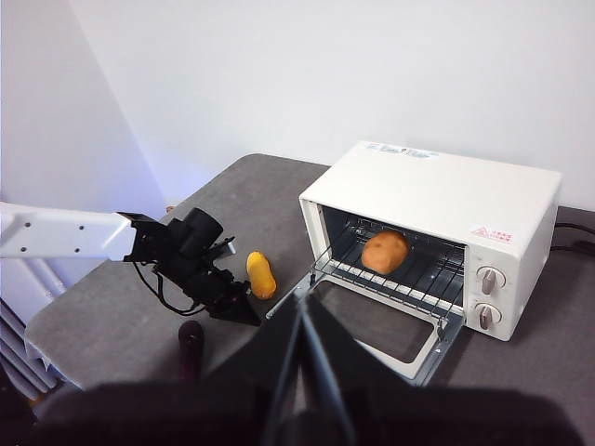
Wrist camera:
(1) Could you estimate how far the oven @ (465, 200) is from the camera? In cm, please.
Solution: around 62.8 centimeters
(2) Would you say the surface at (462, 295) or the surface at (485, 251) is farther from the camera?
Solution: the surface at (462, 295)
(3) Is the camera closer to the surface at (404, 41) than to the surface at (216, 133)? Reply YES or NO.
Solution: YES
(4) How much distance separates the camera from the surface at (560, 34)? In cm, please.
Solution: around 70.0 centimeters
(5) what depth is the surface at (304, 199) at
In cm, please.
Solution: around 72.7 centimeters
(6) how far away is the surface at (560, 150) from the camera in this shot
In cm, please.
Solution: around 81.7 centimeters
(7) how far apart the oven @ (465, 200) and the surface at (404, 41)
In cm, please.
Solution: around 41.0 centimeters
